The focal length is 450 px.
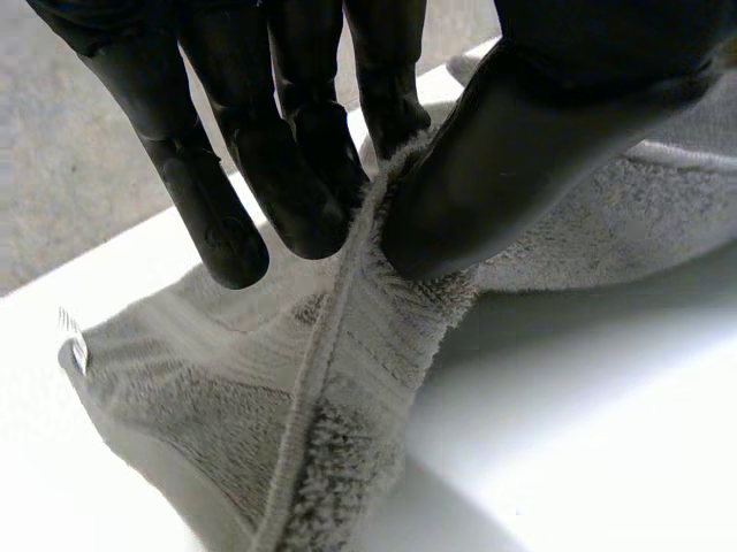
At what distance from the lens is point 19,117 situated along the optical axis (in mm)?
533

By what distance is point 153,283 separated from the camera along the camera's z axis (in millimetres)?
471

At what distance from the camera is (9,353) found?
437 millimetres

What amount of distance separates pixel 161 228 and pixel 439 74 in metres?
0.57

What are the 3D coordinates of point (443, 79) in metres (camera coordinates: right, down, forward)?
(0.134, -0.361, 0.811)

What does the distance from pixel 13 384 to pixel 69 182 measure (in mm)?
300

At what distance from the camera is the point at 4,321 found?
505 millimetres

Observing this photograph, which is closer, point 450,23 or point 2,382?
point 2,382

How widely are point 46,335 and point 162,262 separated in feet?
0.43

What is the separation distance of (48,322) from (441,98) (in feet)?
2.03

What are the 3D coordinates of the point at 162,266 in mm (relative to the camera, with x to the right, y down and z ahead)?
(-229, -15, 499)

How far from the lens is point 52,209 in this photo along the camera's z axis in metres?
0.58

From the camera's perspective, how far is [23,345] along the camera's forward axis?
442 mm

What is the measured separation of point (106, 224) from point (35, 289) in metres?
0.12

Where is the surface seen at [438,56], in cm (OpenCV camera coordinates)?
(13.7, -44.7, 90.0)

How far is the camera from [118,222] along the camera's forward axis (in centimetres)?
62.6

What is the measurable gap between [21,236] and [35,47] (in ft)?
0.74

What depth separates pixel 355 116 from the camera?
2.535ft

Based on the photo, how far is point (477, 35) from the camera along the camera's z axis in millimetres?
951
